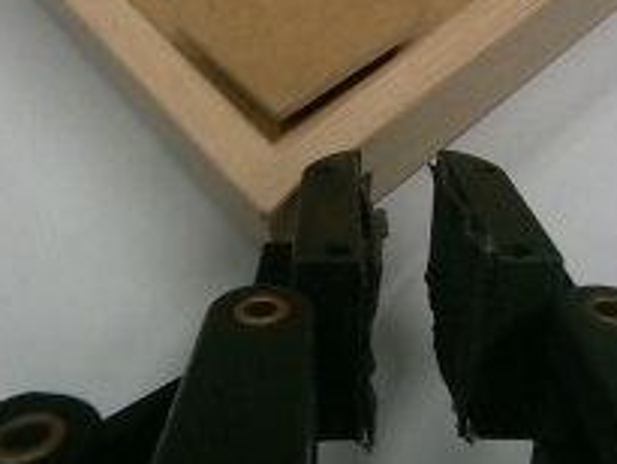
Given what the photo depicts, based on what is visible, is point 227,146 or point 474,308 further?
point 227,146

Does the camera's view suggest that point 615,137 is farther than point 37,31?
No

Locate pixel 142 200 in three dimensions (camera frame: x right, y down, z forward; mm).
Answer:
(-35, -7, 140)

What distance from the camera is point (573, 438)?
7.0 cm

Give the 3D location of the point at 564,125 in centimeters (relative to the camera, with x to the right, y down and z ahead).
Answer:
(5.6, -2.3, 13.8)

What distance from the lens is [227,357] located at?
64mm

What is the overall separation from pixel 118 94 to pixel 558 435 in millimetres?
119

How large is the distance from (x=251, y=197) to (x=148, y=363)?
0.147 ft

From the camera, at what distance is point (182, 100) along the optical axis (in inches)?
4.84

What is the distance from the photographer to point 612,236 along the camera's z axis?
0.126m

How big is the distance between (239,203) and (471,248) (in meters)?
0.043

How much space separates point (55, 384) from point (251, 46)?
74mm

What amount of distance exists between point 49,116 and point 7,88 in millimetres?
15

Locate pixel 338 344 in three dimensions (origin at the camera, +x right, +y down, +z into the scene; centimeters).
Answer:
(0.3, 1.3, 7.5)

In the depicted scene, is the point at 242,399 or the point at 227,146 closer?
the point at 242,399

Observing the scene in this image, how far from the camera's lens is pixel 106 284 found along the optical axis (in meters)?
0.133

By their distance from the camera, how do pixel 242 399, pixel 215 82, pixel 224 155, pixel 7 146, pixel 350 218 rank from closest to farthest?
pixel 242 399 < pixel 350 218 < pixel 224 155 < pixel 215 82 < pixel 7 146

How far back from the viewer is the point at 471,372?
80 mm

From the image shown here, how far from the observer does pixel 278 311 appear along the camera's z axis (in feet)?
0.230

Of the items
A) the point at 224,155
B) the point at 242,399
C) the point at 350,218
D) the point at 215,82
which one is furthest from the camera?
the point at 215,82

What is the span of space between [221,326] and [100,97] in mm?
103

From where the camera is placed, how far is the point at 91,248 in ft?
0.448

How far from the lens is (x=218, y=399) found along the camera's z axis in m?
0.059
